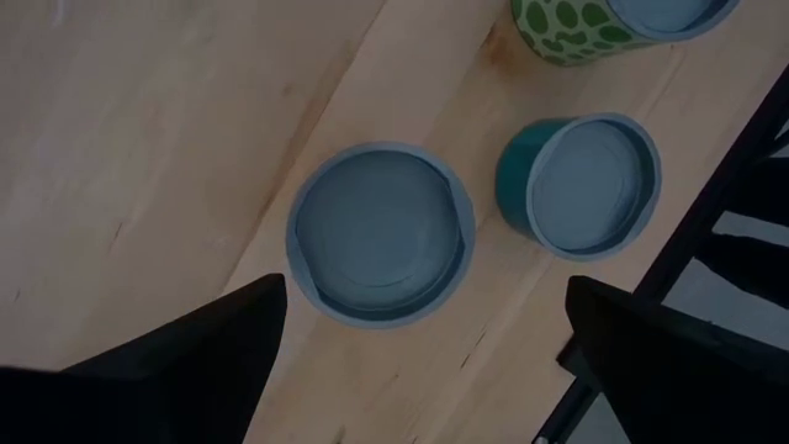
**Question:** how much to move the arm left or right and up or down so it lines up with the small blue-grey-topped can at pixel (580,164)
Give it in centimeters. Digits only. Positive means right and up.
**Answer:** [+7.1, +2.0]

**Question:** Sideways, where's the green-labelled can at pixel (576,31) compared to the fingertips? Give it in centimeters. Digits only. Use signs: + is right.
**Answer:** +6.0

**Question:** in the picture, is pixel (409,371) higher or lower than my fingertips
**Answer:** lower

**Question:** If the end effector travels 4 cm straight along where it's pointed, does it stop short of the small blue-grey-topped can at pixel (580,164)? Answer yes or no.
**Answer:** yes

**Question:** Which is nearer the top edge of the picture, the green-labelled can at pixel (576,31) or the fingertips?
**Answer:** the green-labelled can at pixel (576,31)

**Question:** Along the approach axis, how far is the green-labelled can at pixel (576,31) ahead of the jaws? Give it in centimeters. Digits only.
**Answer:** 7.5

